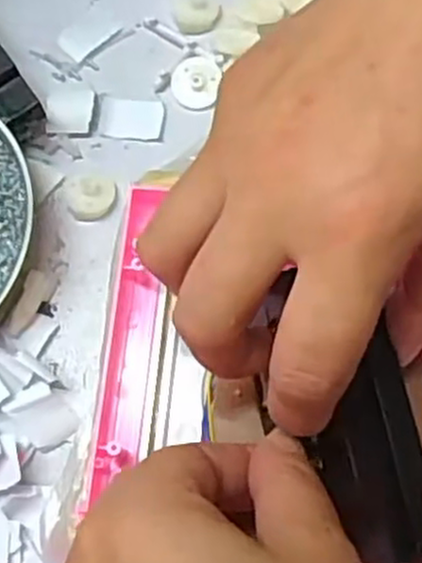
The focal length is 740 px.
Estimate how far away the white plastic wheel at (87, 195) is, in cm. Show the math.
Endpoints: (63, 196), (117, 196)
Actual size ~ 2.4 cm
Apparent size = 117 - 63 = 54 px
Depth = focal length * actual size / apparent size = 740 * 2.4 / 54 = 32.9 cm
